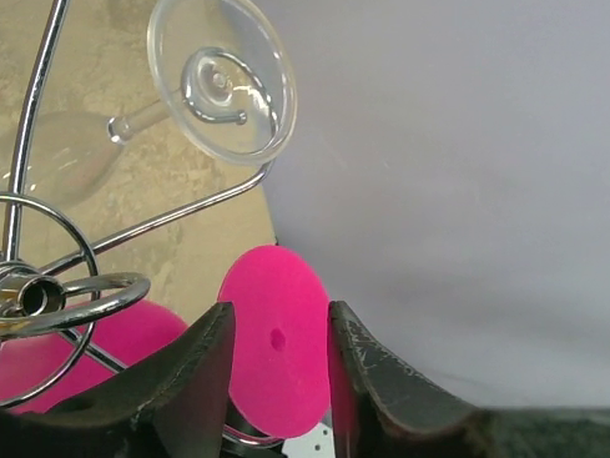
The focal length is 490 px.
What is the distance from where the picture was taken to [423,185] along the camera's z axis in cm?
63.6

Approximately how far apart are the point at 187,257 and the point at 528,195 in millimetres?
419

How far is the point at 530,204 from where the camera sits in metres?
0.585

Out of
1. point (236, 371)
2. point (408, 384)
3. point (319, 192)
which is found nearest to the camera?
point (408, 384)

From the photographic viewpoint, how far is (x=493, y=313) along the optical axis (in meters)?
0.650

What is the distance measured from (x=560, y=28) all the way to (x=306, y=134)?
337 millimetres

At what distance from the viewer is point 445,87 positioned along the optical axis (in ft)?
1.915

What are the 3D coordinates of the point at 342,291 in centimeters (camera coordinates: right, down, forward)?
(5.8, 9.7, 75.4)

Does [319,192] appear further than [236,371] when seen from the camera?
Yes

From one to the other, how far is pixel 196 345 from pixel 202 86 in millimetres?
105

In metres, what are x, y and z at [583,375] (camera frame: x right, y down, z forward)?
(0.362, 0.190, 0.623)

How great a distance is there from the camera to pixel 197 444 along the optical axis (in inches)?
3.69

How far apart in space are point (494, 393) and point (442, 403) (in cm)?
69.9

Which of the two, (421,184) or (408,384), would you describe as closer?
(408,384)

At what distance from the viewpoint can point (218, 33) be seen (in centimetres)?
17.8

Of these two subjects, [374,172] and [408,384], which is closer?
[408,384]

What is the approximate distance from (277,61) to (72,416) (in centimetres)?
16.4

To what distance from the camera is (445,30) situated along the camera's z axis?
56.4 centimetres

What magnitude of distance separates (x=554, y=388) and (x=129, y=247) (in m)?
0.574

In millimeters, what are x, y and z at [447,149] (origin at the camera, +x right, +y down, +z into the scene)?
(178, -100, 607)

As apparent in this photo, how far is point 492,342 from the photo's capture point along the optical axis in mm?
663

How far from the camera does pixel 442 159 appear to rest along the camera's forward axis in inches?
24.14

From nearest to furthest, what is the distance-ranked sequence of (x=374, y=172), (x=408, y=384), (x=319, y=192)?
(x=408, y=384) → (x=374, y=172) → (x=319, y=192)
